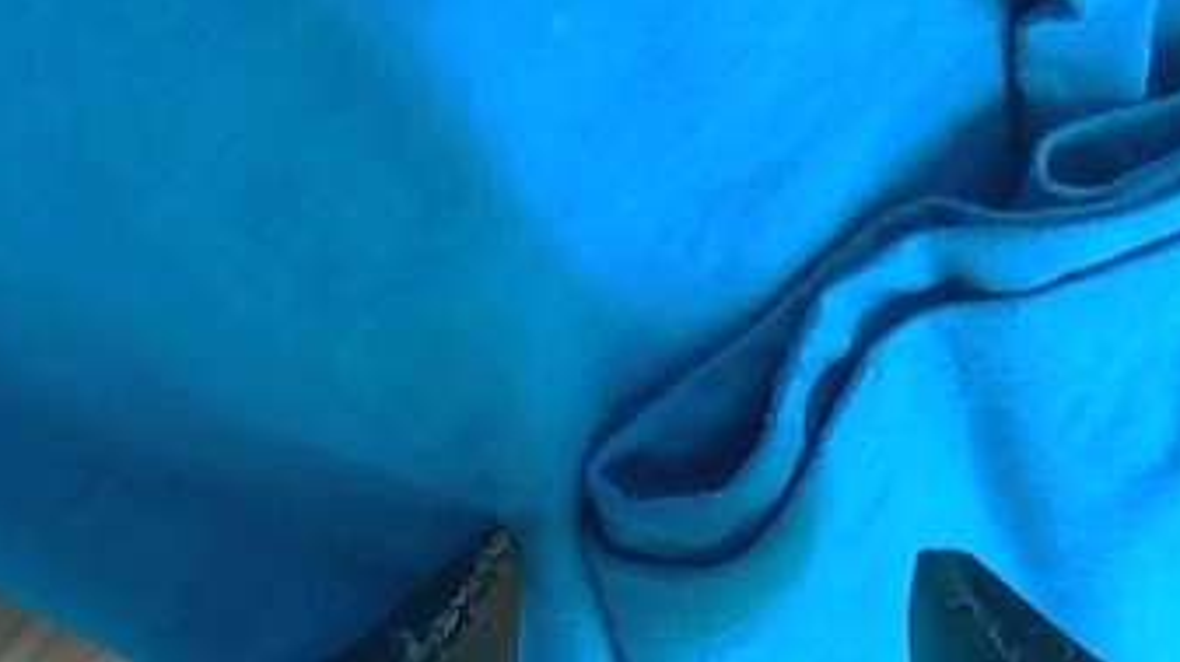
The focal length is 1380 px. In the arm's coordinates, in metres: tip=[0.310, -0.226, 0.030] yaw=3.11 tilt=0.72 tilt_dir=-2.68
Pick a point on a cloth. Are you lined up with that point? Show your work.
Cloth: at (316, 61)
Where the gripper would land if it went straight down: (688, 534)
Gap right in the image: about -0.031 m
Gap up in the image: about 0.059 m
Image right, in the arm's axes = (cos(yaw), sin(yaw)) = (cos(3.11), sin(3.11)) = (-1.000, 0.032)
Image up, in the arm's axes = (-sin(yaw), cos(yaw)) = (-0.032, -1.000)
Move = gap right * image right + gap up * image up = -0.031 * (-1.000, 0.032) + 0.059 * (-0.032, -1.000) = (0.029, -0.060) m
Target = tip + move = (0.310, -0.226) + (0.029, -0.060) = (0.339, -0.286) m
Length of the move = sqrt(0.029^2 + (-0.060)^2) = 0.067 m
Lined up (within 0.02 m)? 0.067 >= 0.02, so no
